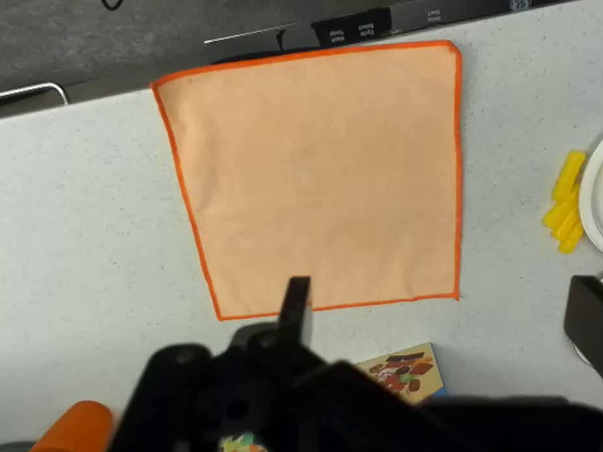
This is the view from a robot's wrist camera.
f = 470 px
Is the towel at column 325, row 183's width bigger than 0.2m? Answer: Yes
